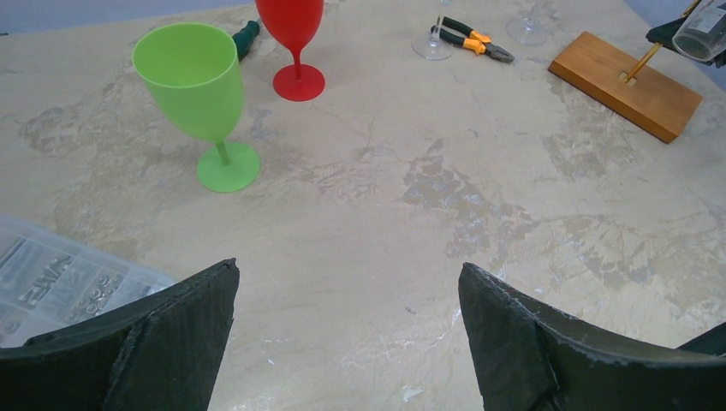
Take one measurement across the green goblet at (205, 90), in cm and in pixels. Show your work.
Real size: about 18.0 cm
Opposite edges: (168, 25), (255, 178)
Size in the image = sqrt((255 - 168)^2 + (178 - 25)^2) = 176 px
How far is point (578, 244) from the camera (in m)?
0.45
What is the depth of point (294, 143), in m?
0.48
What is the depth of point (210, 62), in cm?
35.4
